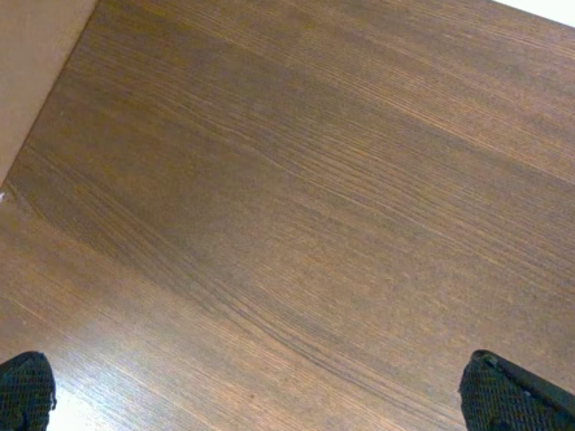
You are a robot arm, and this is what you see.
Depth to the spot at pixel x=242, y=172, please.
0.457 metres

What's the distance from my viewpoint to the spot at pixel x=475, y=134?
0.437 metres

camera to the spot at pixel x=77, y=277 distance pls
0.460 metres

Let me check the distance from the spot at pixel x=77, y=277 to the spot at pixel x=475, y=134.
0.454 metres

